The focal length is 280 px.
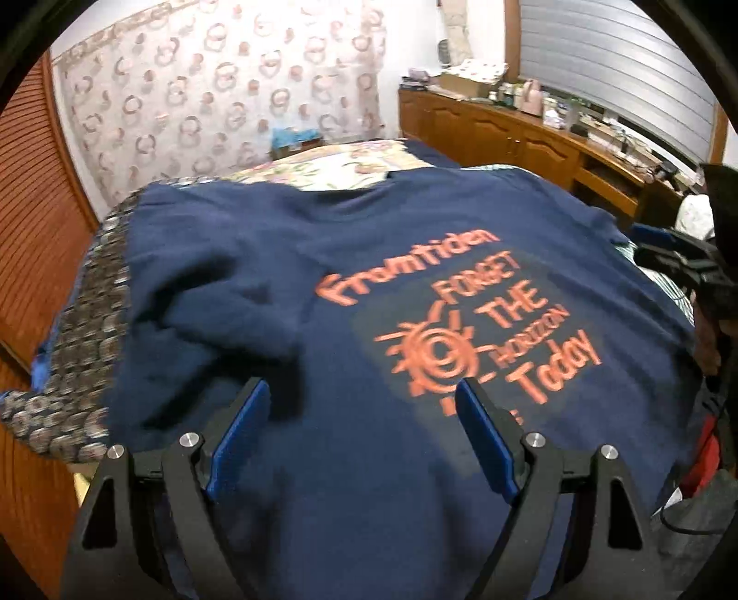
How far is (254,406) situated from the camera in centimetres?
9.5

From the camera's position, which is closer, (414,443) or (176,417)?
(176,417)

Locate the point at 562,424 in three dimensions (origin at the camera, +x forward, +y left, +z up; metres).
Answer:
(0.142, -0.131, -0.075)

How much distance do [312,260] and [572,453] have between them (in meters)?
0.22

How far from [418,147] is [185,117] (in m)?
1.47

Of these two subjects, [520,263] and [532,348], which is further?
[520,263]

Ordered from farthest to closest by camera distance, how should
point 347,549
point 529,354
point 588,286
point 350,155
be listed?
point 350,155, point 588,286, point 529,354, point 347,549

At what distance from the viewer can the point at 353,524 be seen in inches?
4.68

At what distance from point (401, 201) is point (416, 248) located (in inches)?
3.62

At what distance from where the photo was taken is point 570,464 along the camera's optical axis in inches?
2.26

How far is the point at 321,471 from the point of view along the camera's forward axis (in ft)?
0.46

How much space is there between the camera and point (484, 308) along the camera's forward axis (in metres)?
0.21

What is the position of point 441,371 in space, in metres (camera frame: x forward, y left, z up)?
(0.181, -0.052, -0.040)

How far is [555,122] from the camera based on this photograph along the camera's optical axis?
100.6 centimetres

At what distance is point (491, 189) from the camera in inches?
13.87

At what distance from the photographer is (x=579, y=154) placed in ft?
2.89

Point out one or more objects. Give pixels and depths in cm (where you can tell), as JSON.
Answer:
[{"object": "scale-patterned blanket", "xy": [83, 333]}, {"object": "navy T-shirt", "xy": [369, 231], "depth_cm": 28.4}, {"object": "cluttered wooden sideboard", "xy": [531, 134], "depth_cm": 106.2}]

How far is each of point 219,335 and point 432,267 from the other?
18.6 cm
